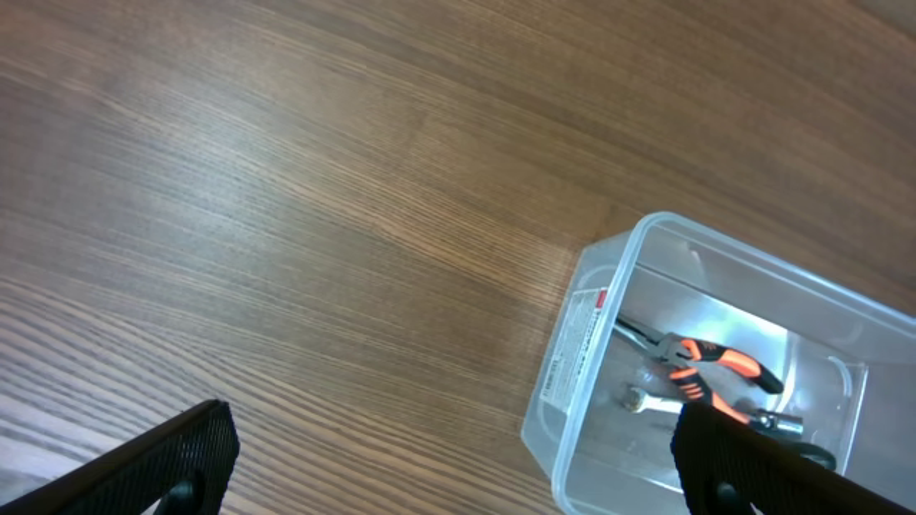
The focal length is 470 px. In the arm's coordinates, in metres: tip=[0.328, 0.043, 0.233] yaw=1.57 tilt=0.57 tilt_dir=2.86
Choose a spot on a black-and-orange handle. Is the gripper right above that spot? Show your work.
Black-and-orange handle: pixel (707, 351)
Spot straight below the gripper: (398, 334)
Gap right in the picture ≈ 0.242 m
Gap up in the picture ≈ -0.013 m
Picture right, in the arm's axes = (cos(yaw), sin(yaw)) = (cos(1.57), sin(1.57)) = (0.001, 1.000)
Picture up, in the arm's axes = (-sin(yaw), cos(yaw)) = (-1.000, 0.001)
Move = gap right × picture right + gap up × picture up = 0.242 × (0.001, 1.000) + (-0.013) × (-1.000, 0.001) = (0.013, 0.242) m
Target = tip + move = (0.328, 0.043) + (0.013, 0.242) = (0.341, 0.285) m
Distance to move = √(0.013² + 0.242²) = 0.242 m
Lined up (within 0.02 m)? 0.242 ≥ 0.02, so no
